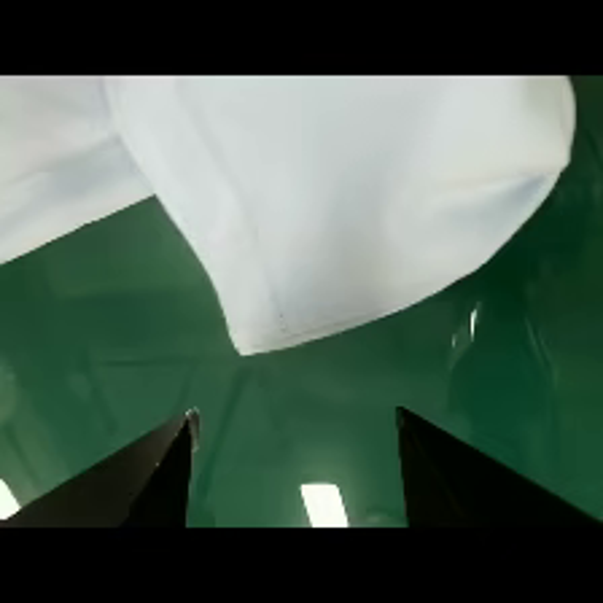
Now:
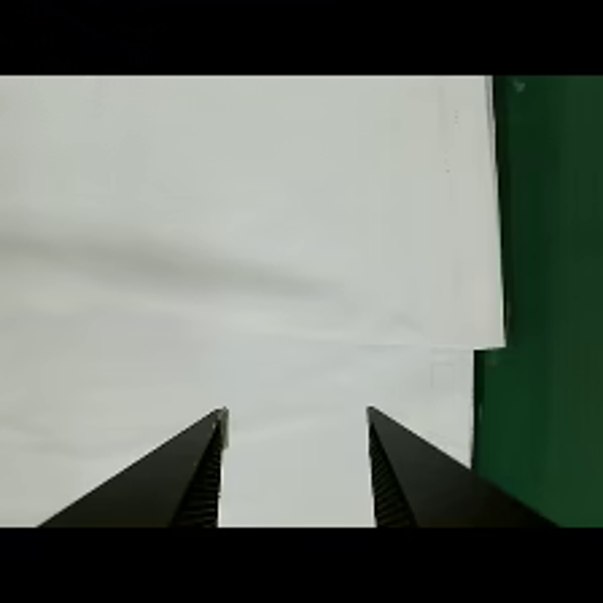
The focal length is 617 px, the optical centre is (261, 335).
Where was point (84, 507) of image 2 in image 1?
on the gripper
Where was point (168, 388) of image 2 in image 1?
out of view
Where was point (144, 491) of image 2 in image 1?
on the gripper
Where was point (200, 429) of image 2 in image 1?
on the gripper
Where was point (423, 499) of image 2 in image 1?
on the gripper
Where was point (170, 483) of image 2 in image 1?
on the gripper
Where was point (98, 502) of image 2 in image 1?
on the gripper
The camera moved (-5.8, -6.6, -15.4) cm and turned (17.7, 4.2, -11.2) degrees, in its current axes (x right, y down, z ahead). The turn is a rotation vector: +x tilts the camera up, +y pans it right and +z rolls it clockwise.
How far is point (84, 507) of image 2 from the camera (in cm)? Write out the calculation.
In image 1: it moves with the camera, so can't triangulate
Depth by eye ≈ 11.0 cm
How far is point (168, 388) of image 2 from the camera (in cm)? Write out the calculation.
In image 1: out of view, so can't triangulate
Depth by eye ≈ 36.8 cm
